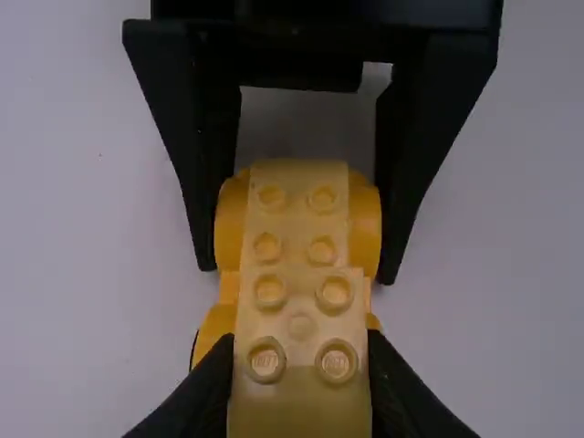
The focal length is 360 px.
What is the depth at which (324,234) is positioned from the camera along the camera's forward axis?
10.0cm

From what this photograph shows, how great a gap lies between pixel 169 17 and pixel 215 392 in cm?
8.9

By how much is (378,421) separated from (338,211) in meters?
0.05

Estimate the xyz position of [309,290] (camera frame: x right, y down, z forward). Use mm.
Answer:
(2, 17, 89)

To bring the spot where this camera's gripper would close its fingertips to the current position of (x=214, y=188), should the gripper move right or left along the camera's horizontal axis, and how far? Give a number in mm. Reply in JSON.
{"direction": "left", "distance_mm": 28}

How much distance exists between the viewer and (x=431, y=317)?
13.6 cm

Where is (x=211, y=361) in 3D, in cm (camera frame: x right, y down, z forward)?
(-1.9, 2.9, 7.5)

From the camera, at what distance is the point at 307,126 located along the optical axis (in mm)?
169

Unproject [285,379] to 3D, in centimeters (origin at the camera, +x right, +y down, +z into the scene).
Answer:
(-0.3, 3.5, 8.0)

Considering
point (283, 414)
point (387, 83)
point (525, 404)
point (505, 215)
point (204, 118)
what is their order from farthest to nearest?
point (387, 83)
point (505, 215)
point (525, 404)
point (204, 118)
point (283, 414)

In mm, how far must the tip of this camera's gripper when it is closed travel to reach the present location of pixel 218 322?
28

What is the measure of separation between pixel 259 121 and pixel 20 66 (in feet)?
0.43

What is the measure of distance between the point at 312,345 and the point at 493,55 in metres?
0.08

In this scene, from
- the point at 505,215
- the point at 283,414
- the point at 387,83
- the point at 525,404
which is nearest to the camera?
the point at 283,414

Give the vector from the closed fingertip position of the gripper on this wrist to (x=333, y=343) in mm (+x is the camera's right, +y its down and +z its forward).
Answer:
(7, -7, -13)

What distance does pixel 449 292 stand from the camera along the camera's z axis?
0.14m

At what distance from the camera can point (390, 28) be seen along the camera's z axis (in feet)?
0.29

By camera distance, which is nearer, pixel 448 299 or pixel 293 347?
pixel 293 347

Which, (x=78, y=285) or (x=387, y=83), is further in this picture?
(x=387, y=83)

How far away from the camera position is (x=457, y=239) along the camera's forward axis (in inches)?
5.82

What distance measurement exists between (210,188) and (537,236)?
134 mm

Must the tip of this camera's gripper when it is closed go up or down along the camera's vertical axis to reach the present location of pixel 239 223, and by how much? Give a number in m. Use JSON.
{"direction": "up", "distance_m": 0.034}

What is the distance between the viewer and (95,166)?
16.1 centimetres

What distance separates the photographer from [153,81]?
0.10 m

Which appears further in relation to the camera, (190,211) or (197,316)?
(197,316)

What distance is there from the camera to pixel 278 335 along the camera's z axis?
8.4 cm
